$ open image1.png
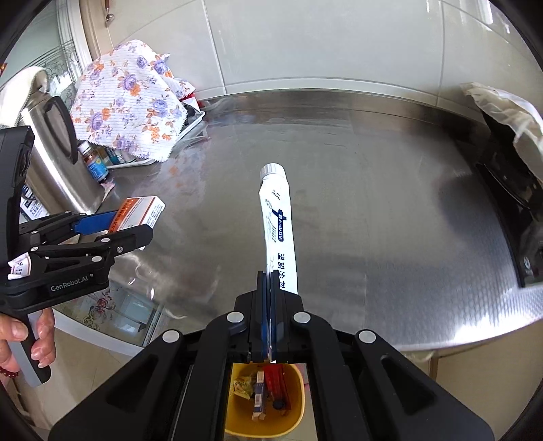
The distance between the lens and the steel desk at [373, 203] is 24 cm.
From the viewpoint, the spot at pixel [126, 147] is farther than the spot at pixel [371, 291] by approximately 20 cm.
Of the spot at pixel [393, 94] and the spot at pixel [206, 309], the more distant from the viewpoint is the spot at pixel [393, 94].
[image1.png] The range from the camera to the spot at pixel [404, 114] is 40 cm.
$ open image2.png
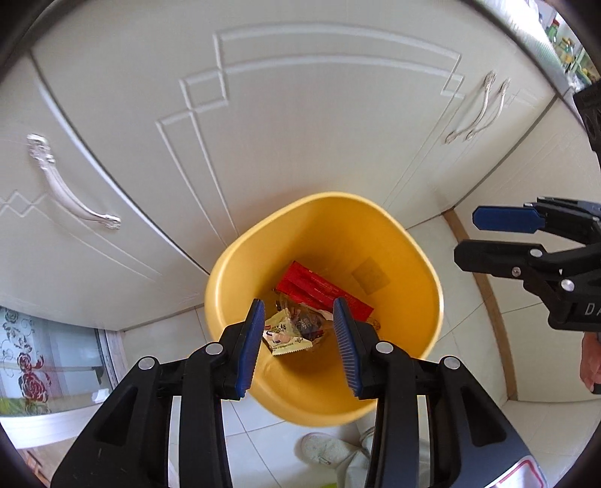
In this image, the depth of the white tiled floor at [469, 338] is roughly 65 cm.
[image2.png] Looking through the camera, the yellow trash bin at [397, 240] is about 24 cm away.
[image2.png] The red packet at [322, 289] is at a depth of 34 cm.
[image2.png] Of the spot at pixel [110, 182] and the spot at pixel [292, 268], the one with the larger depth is the spot at pixel [292, 268].
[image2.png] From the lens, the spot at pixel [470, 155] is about 34 cm away.
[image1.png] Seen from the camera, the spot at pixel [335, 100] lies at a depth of 43 cm.
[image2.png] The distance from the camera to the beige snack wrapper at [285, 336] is 32 cm.
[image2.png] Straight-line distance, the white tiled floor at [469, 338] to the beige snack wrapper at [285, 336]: 78 cm.
